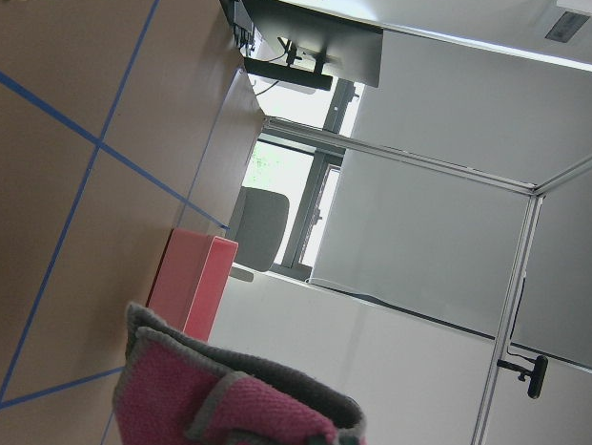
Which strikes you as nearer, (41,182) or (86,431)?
(41,182)

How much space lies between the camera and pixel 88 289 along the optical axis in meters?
0.755

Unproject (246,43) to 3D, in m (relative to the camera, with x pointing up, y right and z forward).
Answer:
(0.521, -0.144, 1.298)

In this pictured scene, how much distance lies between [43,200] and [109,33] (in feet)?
0.810

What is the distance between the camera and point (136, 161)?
789 mm

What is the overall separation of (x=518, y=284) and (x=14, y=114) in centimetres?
135.4

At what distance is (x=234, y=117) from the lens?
121.7 centimetres

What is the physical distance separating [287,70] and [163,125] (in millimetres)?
475

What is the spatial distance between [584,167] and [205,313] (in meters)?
1.063

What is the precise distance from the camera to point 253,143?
1.471 m

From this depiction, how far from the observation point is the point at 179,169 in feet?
3.198

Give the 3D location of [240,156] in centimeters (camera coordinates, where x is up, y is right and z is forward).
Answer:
(20.4, -17.0, 136.9)

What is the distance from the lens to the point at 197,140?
1024mm

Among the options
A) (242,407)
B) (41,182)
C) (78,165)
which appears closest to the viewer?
(242,407)

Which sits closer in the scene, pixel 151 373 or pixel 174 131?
pixel 151 373

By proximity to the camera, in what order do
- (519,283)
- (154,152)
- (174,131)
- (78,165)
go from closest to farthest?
1. (78,165)
2. (154,152)
3. (174,131)
4. (519,283)

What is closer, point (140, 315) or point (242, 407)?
point (242, 407)

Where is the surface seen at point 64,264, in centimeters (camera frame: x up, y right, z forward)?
(-6.4, -34.9, 67.1)

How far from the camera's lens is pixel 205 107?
3.319 feet

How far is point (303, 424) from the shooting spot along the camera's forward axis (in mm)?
166

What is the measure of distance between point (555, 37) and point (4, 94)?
2.681 m

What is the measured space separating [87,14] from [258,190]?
5.896ft

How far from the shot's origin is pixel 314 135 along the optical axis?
4.925 ft
